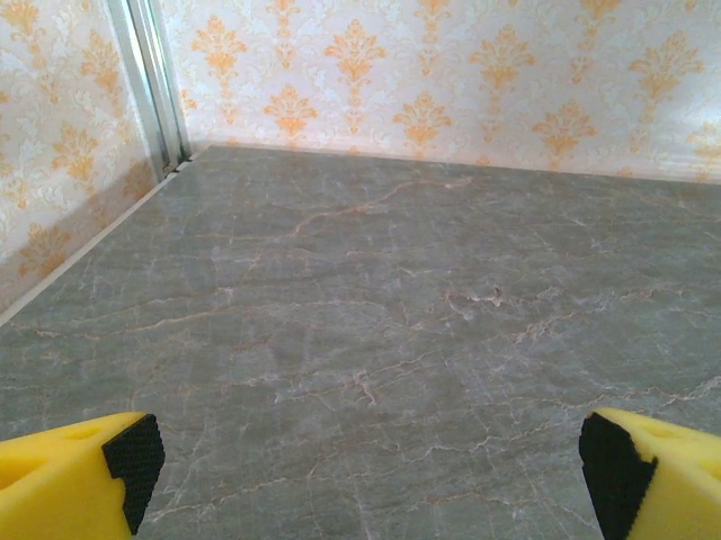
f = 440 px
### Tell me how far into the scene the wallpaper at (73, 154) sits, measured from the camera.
About 39.6 cm.

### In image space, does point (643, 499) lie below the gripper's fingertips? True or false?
True.

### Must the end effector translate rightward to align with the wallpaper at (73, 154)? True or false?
False.

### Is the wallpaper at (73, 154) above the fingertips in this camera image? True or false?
True.

